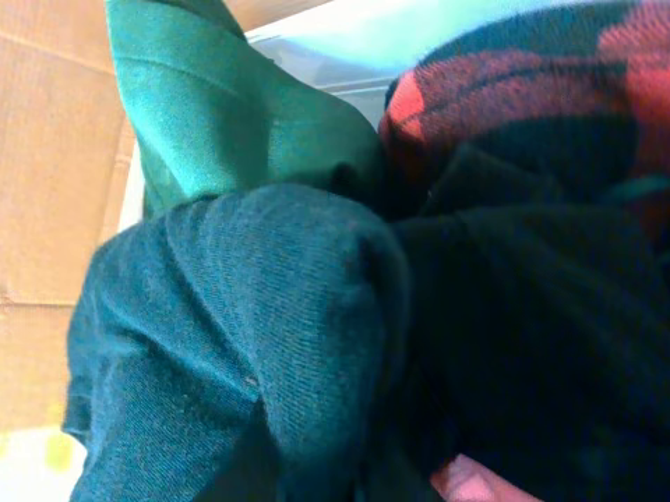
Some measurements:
farther of the green garment located at (231,112) and point (299,476):
The green garment located at (231,112)
point (137,32) distance from lens:
6.6 inches
distance between point (299,476) and the green garment located at (231,112):
4.8 inches
camera range to point (0,382):
27.3 inches
point (169,91) distance from viewpoint:
6.2 inches
point (27,89) depth:
25.4 inches
point (42,342) depth value:
28.4 inches
point (10,223) z distance from camera:
26.2 inches
